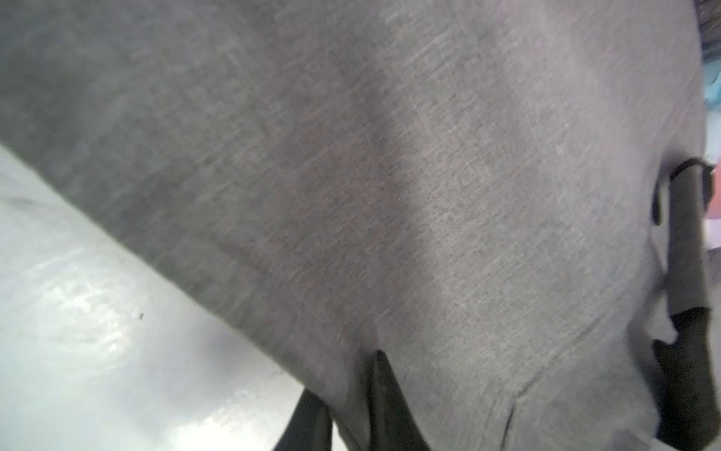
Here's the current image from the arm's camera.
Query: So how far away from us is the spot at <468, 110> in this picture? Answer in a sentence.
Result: The range from the camera to the spot at <468, 110> is 9.2 cm.
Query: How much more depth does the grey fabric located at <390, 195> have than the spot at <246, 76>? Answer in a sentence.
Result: The difference in camera distance, the grey fabric located at <390, 195> minus the spot at <246, 76>, is 2.1 cm.
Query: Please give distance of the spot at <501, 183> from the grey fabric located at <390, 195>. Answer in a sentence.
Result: The distance separating the spot at <501, 183> and the grey fabric located at <390, 195> is roughly 4.7 cm.
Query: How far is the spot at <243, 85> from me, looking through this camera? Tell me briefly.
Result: The scene depth at the spot at <243, 85> is 6.9 cm.
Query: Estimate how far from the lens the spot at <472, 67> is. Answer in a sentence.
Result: By my estimate, the spot at <472, 67> is 8.9 cm from the camera.
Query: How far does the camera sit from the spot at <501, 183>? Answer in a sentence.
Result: Looking through the camera, the spot at <501, 183> is about 10.1 cm away.
